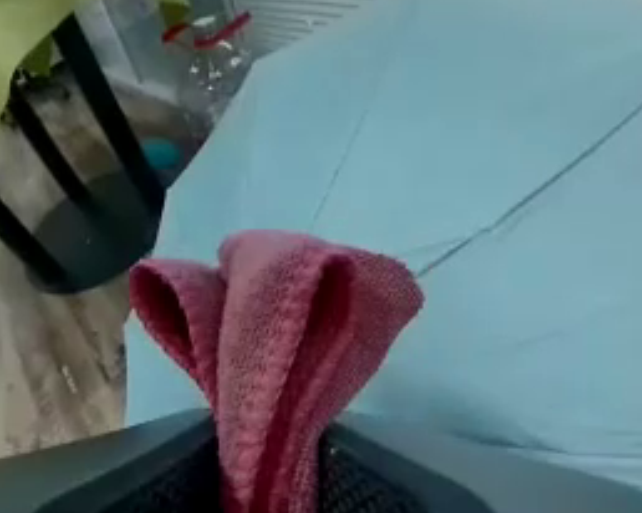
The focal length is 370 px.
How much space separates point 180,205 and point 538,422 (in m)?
0.449

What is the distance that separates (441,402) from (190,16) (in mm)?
999

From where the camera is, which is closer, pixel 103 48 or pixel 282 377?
pixel 282 377

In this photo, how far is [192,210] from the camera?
437mm

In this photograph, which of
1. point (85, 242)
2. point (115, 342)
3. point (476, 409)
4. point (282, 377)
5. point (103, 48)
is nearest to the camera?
point (282, 377)

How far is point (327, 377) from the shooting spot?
8.6 cm

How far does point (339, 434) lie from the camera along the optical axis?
85 mm

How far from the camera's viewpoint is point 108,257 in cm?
104.4

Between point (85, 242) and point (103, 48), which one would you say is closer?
point (85, 242)

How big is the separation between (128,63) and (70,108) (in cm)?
46.2

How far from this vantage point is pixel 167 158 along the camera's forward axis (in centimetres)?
127.6

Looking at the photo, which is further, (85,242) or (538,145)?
(85,242)

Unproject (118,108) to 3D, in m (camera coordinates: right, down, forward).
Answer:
(-0.567, -0.411, 0.908)

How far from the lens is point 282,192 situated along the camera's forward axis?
315mm

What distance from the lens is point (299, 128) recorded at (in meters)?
0.331

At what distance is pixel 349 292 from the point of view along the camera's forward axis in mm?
89

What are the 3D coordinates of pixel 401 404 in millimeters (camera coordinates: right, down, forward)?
(47, 85, 212)

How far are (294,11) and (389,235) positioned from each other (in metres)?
0.798

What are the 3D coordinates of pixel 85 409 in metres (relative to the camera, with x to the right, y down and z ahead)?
(-0.541, 0.378, 0.766)

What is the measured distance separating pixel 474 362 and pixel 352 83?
0.241 metres

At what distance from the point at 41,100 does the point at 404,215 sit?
9.296 feet

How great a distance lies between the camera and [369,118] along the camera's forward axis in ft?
0.936

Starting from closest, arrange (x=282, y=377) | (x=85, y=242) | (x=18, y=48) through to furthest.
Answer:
(x=282, y=377)
(x=18, y=48)
(x=85, y=242)
